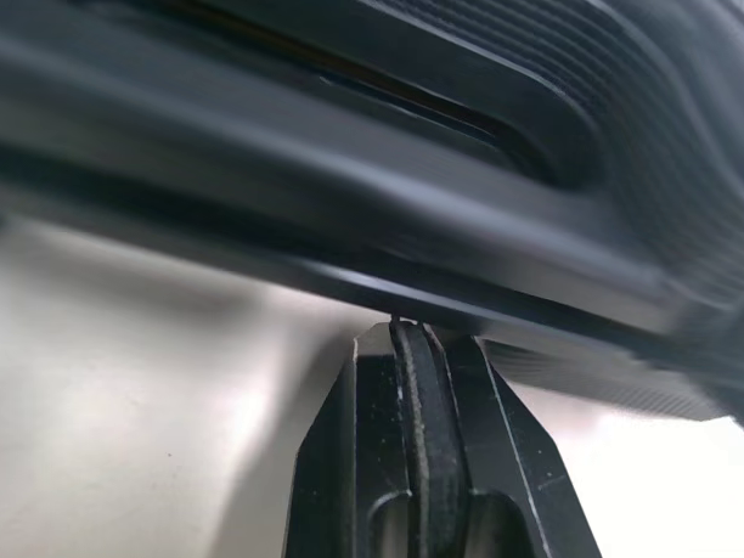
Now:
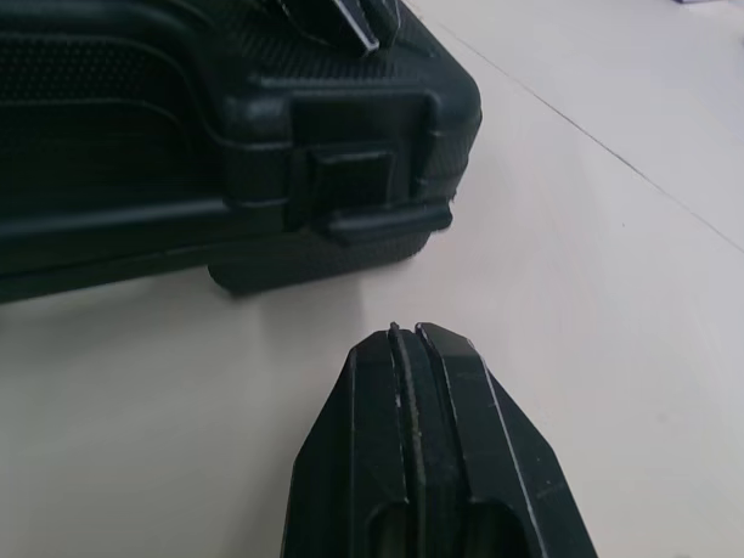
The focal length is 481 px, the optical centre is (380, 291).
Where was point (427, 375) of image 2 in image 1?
on the gripper
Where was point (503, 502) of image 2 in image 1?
on the gripper
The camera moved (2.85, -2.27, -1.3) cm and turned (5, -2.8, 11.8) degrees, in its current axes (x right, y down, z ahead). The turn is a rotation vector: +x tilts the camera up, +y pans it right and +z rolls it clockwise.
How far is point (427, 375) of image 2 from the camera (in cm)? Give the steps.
Same point in image 1: it moves with the camera, so can't triangulate
Depth by eye ~ 7.2 cm
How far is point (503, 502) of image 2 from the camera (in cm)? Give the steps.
Same point in image 1: it moves with the camera, so can't triangulate
Depth by eye ~ 5.6 cm
